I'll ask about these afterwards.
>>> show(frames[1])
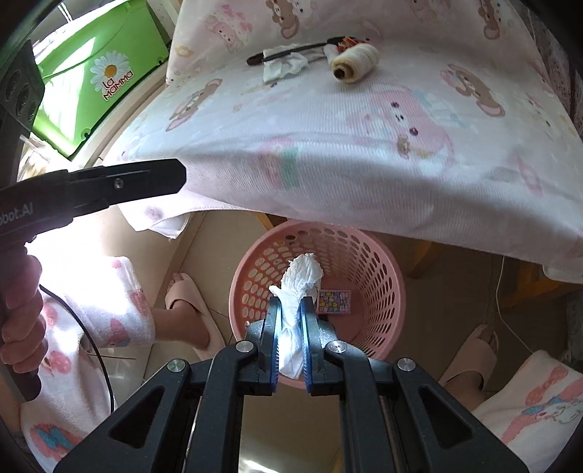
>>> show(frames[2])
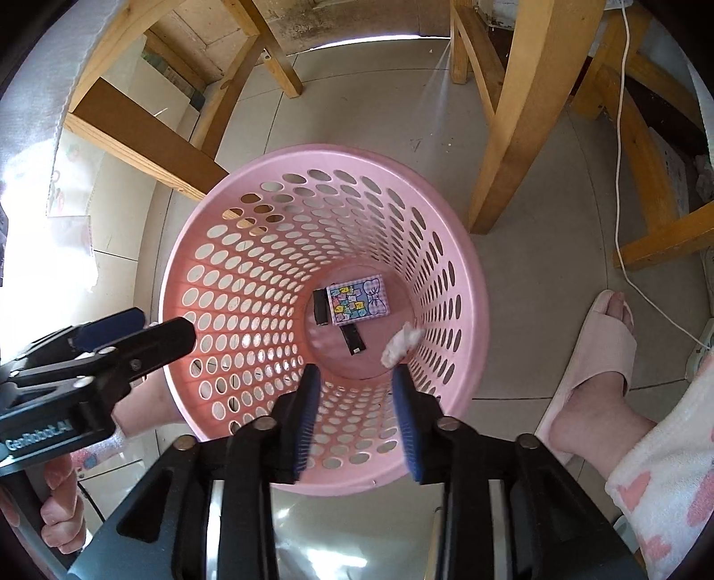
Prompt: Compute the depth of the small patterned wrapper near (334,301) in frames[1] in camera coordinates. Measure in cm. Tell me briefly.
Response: Looks like 45.9 centimeters.

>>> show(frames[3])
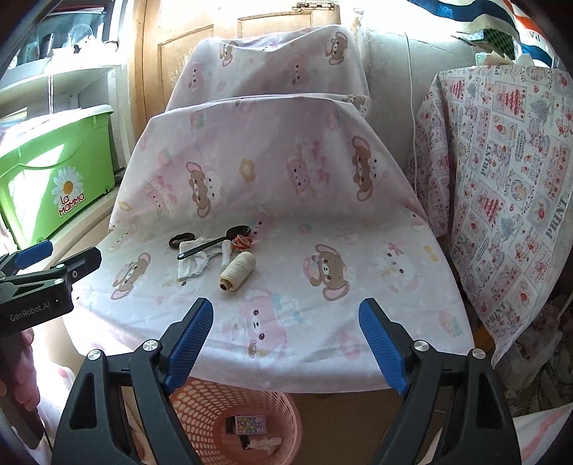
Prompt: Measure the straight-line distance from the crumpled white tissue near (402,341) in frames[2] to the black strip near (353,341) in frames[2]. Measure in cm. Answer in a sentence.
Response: It comes to 6.8 centimeters.

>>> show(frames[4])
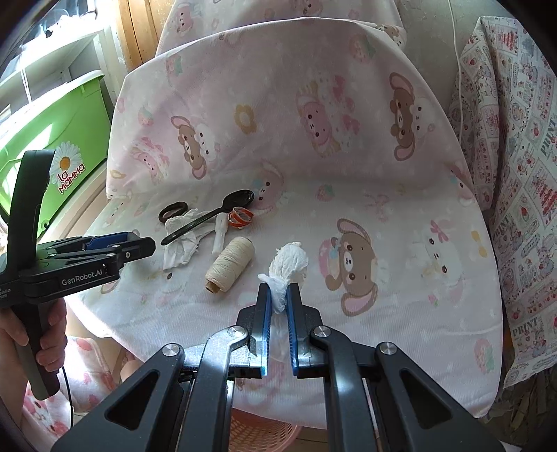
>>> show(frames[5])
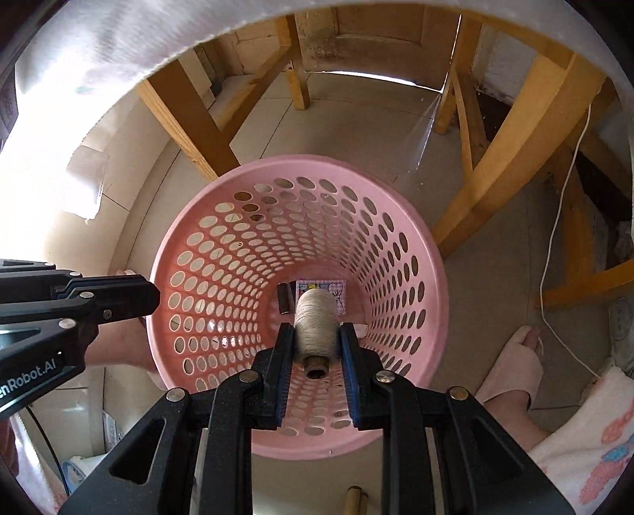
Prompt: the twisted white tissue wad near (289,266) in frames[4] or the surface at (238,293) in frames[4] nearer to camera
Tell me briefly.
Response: Closer: the twisted white tissue wad near (289,266) in frames[4]

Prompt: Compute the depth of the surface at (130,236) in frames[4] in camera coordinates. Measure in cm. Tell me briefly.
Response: Estimated at 20.1 centimeters.

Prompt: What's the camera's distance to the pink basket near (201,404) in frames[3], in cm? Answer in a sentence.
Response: The depth is 35.1 centimeters.

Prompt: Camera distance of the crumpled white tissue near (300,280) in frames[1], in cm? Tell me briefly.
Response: Around 15.1 centimeters.

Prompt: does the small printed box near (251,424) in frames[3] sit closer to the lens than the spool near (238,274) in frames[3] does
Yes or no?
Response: no

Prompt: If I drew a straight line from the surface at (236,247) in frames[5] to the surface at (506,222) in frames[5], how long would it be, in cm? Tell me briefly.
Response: Approximately 48.3 centimeters.

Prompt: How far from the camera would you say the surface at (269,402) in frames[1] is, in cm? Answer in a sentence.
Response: The camera is 43.2 centimeters from the surface at (269,402) in frames[1].

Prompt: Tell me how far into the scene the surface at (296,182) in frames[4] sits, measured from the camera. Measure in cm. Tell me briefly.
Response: Approximately 25.8 centimeters.

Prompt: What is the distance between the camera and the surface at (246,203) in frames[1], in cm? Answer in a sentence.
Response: I'd say 15.1 centimeters.

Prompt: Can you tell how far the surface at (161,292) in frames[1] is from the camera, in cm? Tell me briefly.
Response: Maybe 56.7 centimeters.

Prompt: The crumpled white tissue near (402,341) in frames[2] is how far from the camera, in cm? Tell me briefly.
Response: Close to 34.0 centimeters.

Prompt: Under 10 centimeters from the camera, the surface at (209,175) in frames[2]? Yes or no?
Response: no

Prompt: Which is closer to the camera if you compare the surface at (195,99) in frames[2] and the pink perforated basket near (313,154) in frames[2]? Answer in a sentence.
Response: The pink perforated basket near (313,154) in frames[2] is the nearer one.

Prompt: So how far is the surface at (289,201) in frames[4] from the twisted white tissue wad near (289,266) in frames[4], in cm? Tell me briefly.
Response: Estimated: 11.5 centimeters.

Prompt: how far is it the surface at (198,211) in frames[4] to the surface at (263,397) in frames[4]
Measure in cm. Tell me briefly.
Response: 21.5 centimeters or so.

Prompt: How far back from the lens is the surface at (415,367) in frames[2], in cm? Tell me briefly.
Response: 27.7 centimeters or so.

